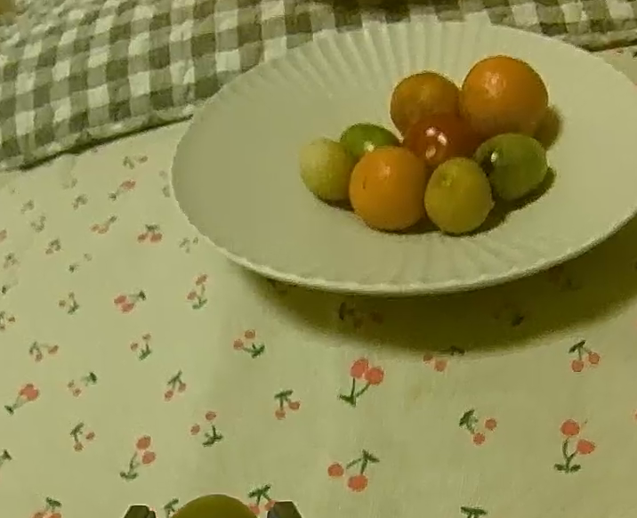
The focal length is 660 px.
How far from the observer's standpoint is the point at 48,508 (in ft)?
0.703

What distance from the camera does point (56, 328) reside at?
293 mm

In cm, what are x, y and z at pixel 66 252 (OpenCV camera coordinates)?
(-13.6, -0.6, 34.2)

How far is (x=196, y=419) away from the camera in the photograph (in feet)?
0.748

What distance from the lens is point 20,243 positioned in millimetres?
364

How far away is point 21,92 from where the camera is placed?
429 millimetres

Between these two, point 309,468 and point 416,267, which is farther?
point 416,267

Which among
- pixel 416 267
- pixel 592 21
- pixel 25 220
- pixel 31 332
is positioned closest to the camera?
pixel 416 267

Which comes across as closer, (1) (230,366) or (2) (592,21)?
(1) (230,366)

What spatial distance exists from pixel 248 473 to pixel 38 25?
1.369 ft

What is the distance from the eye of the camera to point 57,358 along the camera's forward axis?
0.277 m

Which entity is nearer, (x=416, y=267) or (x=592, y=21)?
(x=416, y=267)

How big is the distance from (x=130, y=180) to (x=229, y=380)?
0.191m

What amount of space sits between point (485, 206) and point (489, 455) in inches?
3.65

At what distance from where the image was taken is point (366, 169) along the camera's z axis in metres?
0.262

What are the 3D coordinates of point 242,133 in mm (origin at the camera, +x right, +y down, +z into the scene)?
(-35, -60, 310)

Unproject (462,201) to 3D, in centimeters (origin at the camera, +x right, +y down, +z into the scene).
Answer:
(5.3, -2.2, 24.0)

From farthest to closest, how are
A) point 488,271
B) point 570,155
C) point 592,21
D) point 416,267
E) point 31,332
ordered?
point 592,21
point 31,332
point 570,155
point 416,267
point 488,271

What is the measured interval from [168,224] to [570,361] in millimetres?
206

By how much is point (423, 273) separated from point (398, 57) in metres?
0.168

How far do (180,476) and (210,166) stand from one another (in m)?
0.137

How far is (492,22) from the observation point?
36.3 cm

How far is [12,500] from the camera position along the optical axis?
0.221 meters
